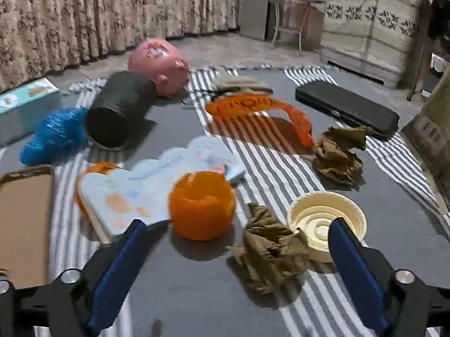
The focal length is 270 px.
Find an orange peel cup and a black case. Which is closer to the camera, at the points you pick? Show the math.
Orange peel cup: pixel (202, 204), depth ~ 16.6 cm
Black case: pixel (346, 109), depth ~ 34.0 cm
Comparison: 16.6 < 34.0
Answer: orange peel cup
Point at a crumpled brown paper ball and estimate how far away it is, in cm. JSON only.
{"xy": [272, 254], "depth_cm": 14.1}
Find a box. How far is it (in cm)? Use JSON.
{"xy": [21, 104], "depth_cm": 26.0}
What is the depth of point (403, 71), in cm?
177.6
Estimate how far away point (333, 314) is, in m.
0.138
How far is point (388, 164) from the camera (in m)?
0.270
